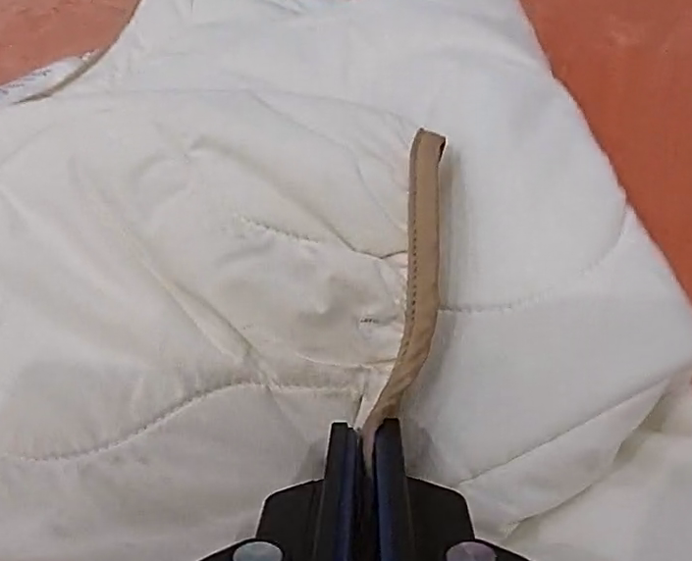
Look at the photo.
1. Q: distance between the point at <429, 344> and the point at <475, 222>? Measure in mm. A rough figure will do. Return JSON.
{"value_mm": 36}
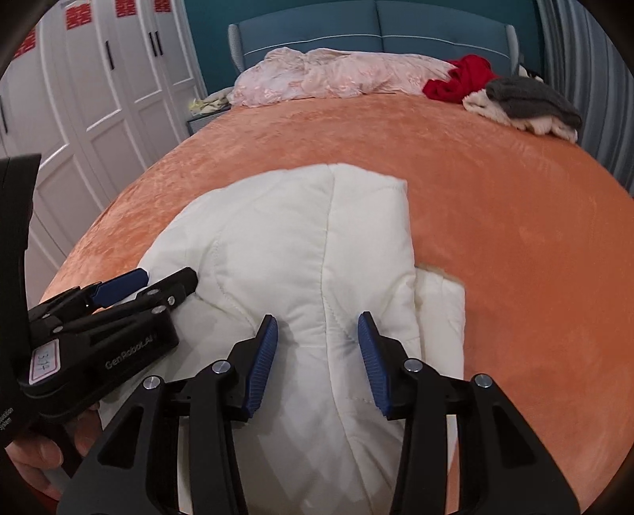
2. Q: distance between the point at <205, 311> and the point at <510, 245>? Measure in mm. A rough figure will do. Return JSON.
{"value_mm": 318}
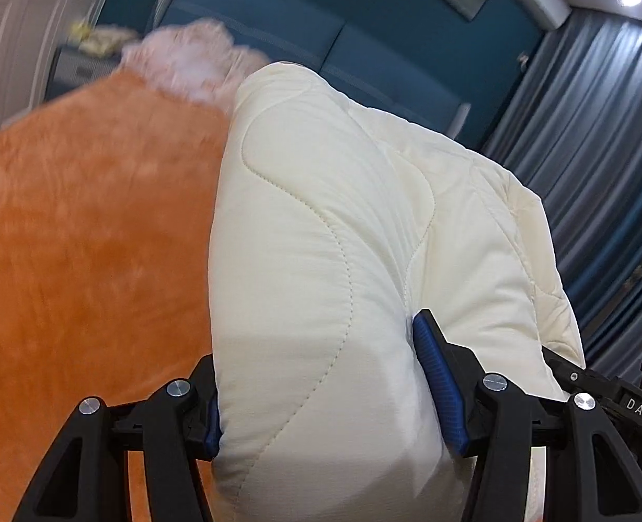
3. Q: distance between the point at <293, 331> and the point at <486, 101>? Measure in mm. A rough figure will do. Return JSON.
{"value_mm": 2426}
